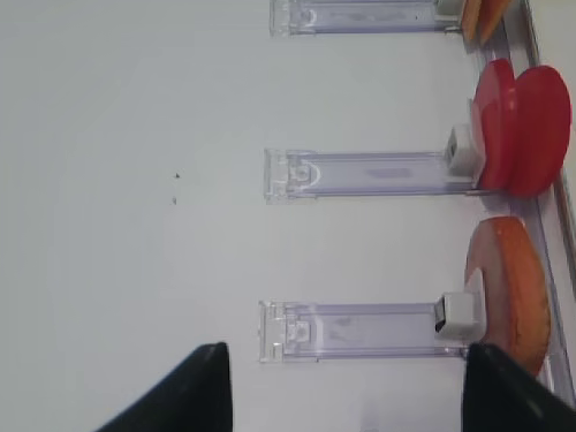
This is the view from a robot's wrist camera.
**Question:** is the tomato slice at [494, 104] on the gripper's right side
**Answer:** yes

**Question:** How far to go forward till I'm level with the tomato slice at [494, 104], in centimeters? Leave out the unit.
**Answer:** 24.0

